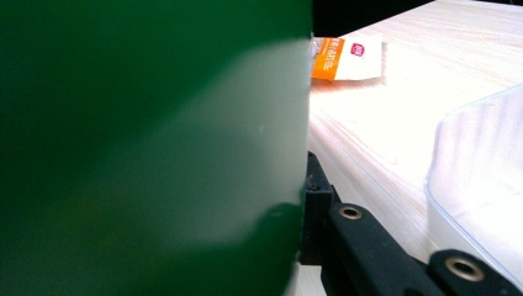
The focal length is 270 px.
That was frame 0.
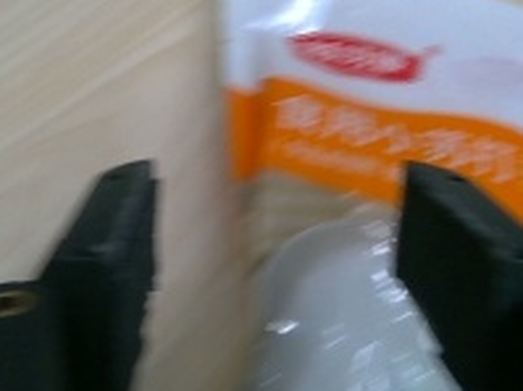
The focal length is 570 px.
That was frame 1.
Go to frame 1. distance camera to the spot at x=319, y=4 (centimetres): 21.2
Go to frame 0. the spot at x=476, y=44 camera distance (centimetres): 37.9
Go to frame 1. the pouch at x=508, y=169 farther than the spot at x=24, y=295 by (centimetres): 12.8
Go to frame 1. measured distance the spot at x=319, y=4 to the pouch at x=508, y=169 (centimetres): 8.9
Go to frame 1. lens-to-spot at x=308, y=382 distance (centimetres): 15.0
